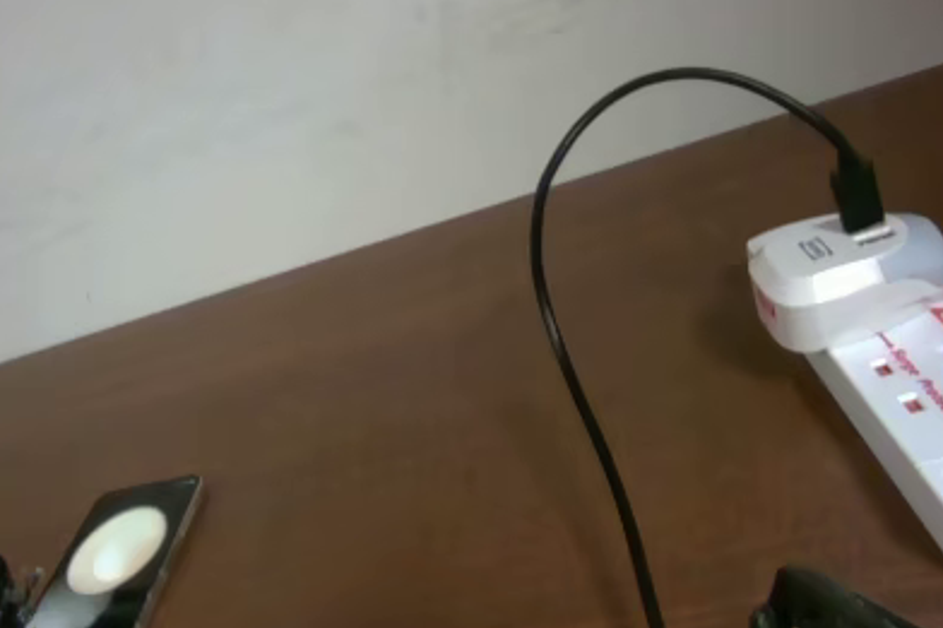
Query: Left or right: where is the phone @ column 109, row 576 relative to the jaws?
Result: The phone @ column 109, row 576? left.
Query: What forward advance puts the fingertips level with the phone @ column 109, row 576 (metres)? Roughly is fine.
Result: Estimated 0.23 metres.
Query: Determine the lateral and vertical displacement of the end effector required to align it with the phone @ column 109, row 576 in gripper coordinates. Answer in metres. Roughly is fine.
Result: Go 0.15 metres left and 0.21 metres down.
